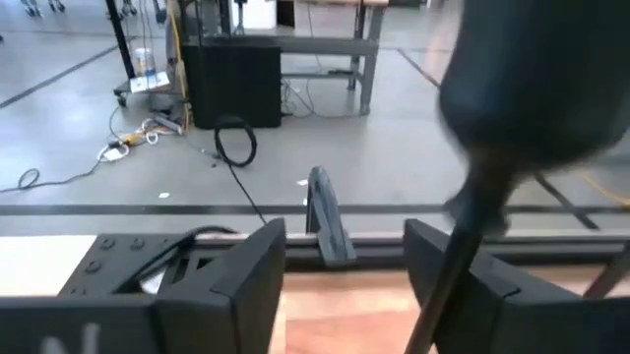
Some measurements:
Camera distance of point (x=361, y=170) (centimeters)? Looks like 194.4 cm.
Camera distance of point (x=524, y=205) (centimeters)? Estimated at 181.4 cm.
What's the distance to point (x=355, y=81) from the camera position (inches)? Depth: 121.0 in.
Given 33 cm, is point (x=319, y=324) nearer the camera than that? Yes
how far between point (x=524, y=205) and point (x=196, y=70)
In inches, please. My estimate is 83.1 in.
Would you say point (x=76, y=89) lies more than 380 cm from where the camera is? No
